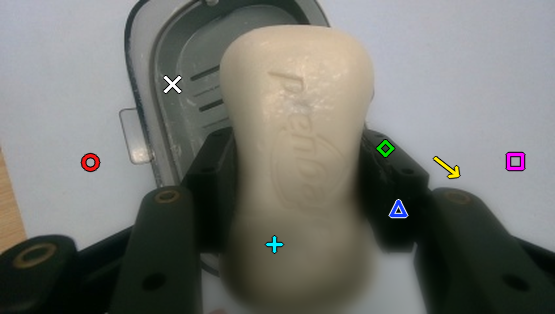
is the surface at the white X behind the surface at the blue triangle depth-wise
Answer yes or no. yes
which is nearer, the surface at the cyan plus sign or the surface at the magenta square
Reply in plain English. The surface at the cyan plus sign and the surface at the magenta square differ in depth, and the closer of them is the surface at the cyan plus sign.
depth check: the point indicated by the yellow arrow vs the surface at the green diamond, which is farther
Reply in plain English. Out of the point indicated by the yellow arrow and the surface at the green diamond, the one further from the camera is the point indicated by the yellow arrow.
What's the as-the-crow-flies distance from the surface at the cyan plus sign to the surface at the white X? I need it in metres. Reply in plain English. The vector from the surface at the cyan plus sign to the surface at the white X has a length of 0.096 metres.
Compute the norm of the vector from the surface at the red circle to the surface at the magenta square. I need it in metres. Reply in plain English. As the crow flies, the surface at the red circle to the surface at the magenta square is 0.244 metres.
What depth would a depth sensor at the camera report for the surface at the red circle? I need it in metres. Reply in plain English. The surface at the red circle has a depth from the camera of 0.152 metres.
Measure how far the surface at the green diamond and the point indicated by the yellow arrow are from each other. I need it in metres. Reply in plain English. A string stretched from the surface at the green diamond to the point indicated by the yellow arrow would measure 0.110 metres.
